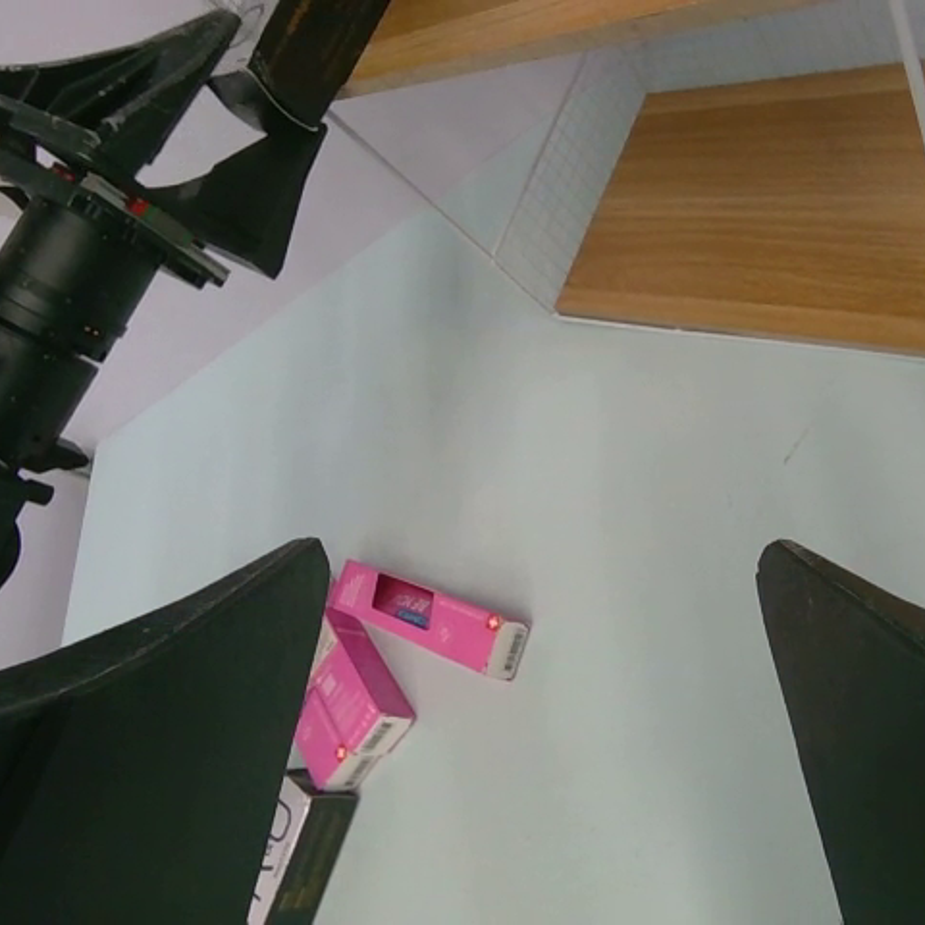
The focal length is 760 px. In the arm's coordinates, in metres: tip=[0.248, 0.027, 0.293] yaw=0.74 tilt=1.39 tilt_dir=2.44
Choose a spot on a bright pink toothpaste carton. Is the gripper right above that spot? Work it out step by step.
Bright pink toothpaste carton: at (484, 640)
Going straight down, the gripper lands at: (888, 716)
Error right in the image ≈ -0.218 m
Error up in the image ≈ 0.061 m
Image right, in the arm's axes = (cos(yaw), sin(yaw)) = (cos(0.74), sin(0.74)) = (0.738, 0.674)
Image up, in the arm's axes = (-sin(yaw), cos(yaw)) = (-0.674, 0.738)
Move = error right × image right + error up × image up = -0.218 × (0.738, 0.674) + 0.061 × (-0.674, 0.738) = (-0.202, -0.102) m
Target = tip + move = (0.248, 0.027) + (-0.202, -0.102) = (0.046, -0.075) m
Length of the move = √((-0.202)² + (-0.102)²) = 0.226 m
Lined up (within 0.02 m)? 0.226 ≥ 0.02, so no
